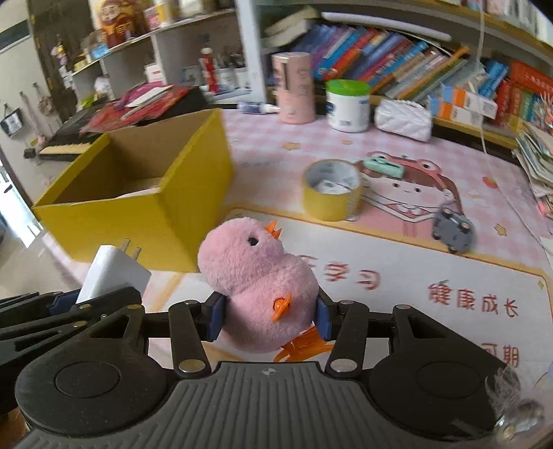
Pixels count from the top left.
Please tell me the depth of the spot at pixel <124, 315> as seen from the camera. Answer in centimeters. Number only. 7.8
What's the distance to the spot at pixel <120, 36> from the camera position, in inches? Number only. 26.1
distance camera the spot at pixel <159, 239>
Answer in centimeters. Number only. 25.5
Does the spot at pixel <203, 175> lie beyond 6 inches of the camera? yes
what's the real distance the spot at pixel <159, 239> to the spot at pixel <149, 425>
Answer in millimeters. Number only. 239
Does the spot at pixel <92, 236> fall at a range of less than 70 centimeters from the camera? yes
